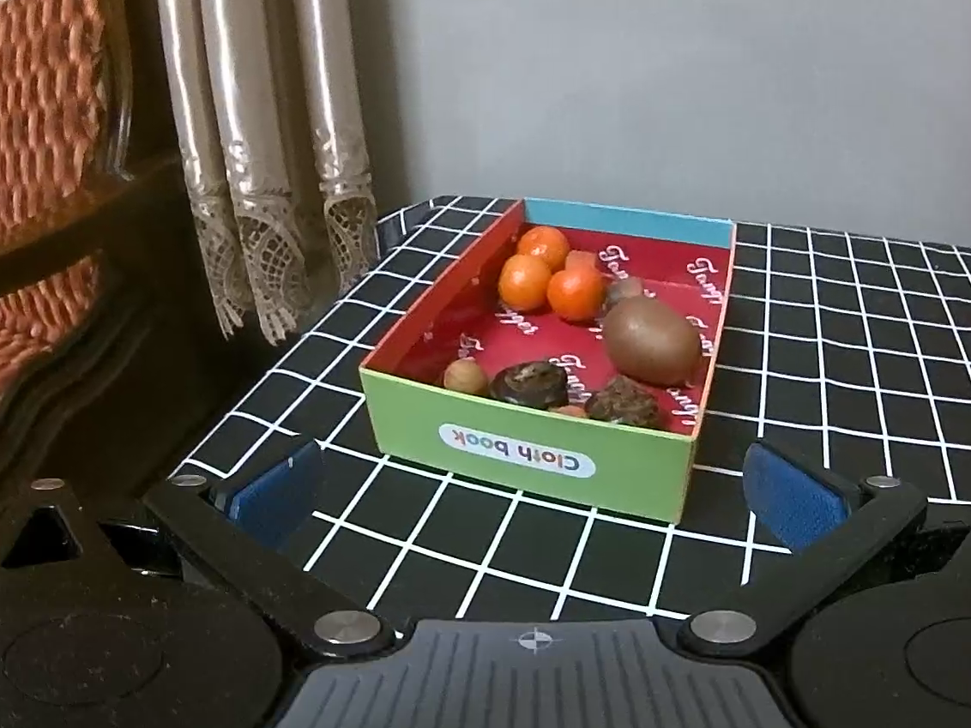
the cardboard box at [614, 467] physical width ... 18.8 cm
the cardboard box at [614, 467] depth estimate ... 27.9 cm
